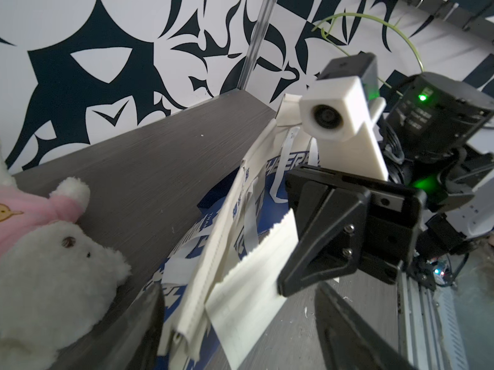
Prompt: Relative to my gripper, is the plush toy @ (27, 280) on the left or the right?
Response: I'd say left.

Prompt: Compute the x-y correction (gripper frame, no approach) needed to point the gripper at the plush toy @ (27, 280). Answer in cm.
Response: You'd move 19.0 centimeters to the left and 7.5 centimeters down.

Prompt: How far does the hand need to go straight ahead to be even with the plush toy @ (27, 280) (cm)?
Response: Roughly 6.6 centimeters.

